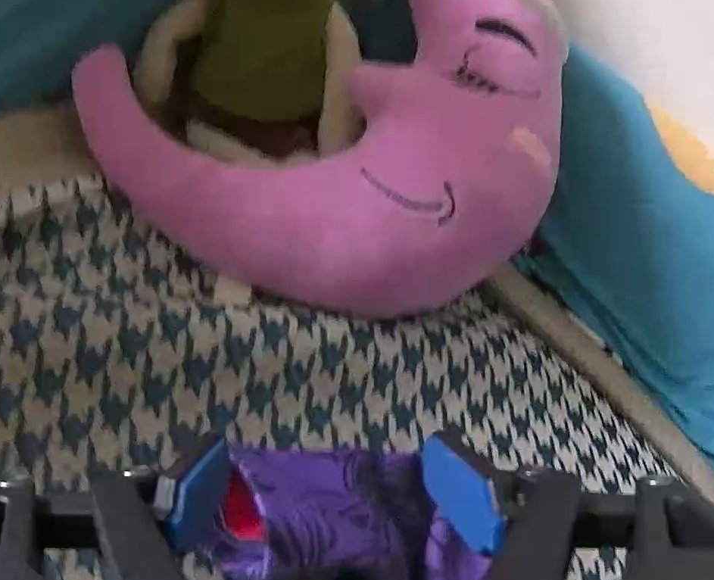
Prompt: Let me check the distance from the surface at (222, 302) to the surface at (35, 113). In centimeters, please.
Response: Around 17.9 cm, point to point.

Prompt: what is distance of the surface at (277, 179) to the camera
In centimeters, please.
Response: 29.8 cm or so.

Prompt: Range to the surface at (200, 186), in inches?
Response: Estimated at 11.4 in.

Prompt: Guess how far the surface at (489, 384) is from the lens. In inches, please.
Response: Close to 13.2 in.

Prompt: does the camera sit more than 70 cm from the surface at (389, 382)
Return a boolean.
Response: False

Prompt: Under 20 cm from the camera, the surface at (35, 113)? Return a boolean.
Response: False

